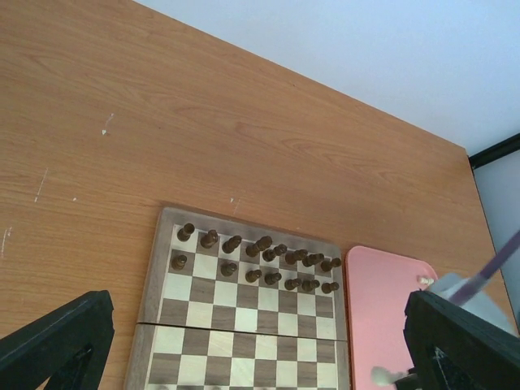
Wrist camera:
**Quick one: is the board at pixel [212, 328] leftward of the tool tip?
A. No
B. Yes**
B.

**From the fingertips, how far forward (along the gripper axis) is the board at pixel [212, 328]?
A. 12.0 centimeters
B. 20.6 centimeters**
B.

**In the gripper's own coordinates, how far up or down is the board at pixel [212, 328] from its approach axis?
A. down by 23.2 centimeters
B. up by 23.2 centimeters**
A.

